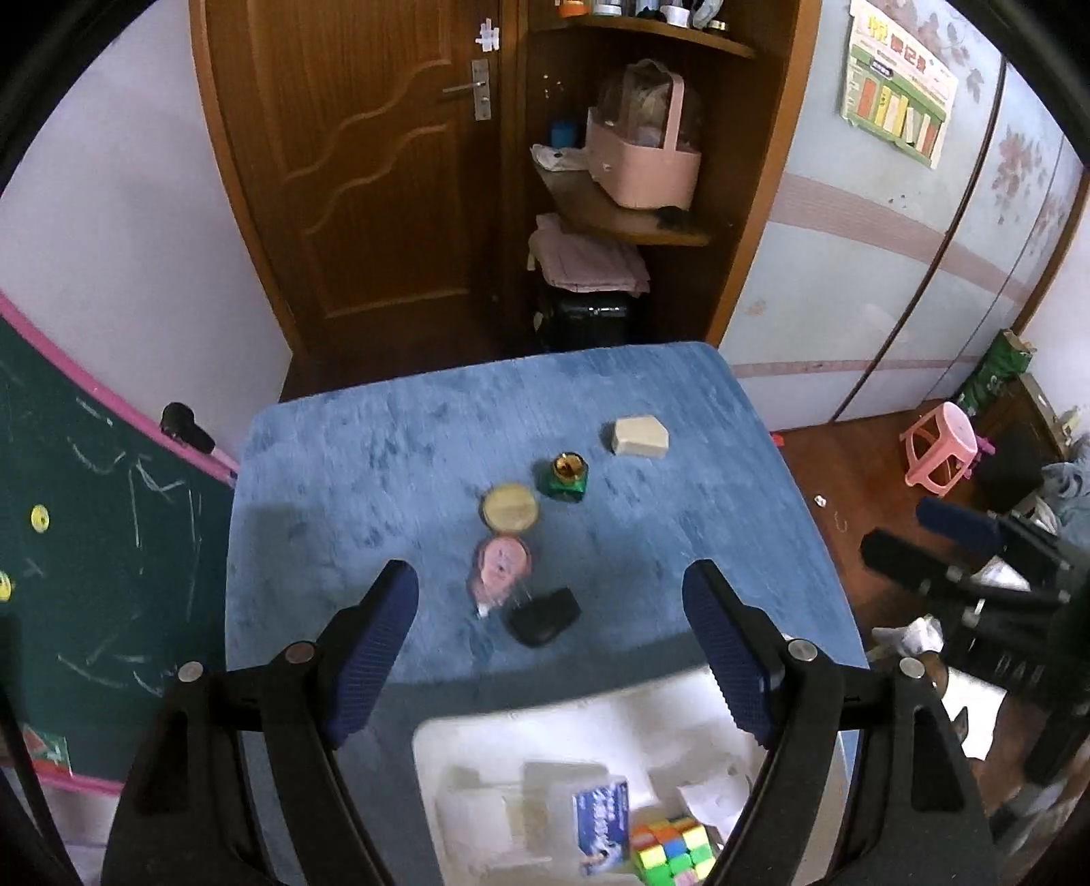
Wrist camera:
Estimate the true distance between the gold cap @ <563, 476> and the wooden door @ <368, 157>. (in mm)
1093 mm
the blue table @ <381, 476> or the pink basket @ <643, 164> nearer to camera
The blue table
The cream block @ <641, 437> width (mm)?
44 mm
The wooden door @ <368, 157> vs the pink correction-tape dispenser @ <501, 568>, which is nearer the lens?
The pink correction-tape dispenser
I need the width of the round gold-lidded tin @ <510, 508>. (in mm)
57 mm
